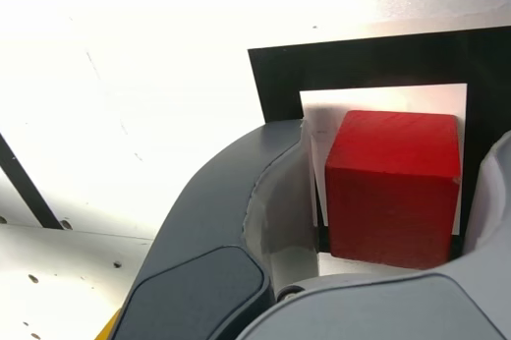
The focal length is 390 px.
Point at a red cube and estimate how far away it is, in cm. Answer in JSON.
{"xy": [392, 187], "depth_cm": 11.5}
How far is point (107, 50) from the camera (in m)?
0.17
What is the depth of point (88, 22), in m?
0.16
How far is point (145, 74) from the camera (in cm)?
16.9
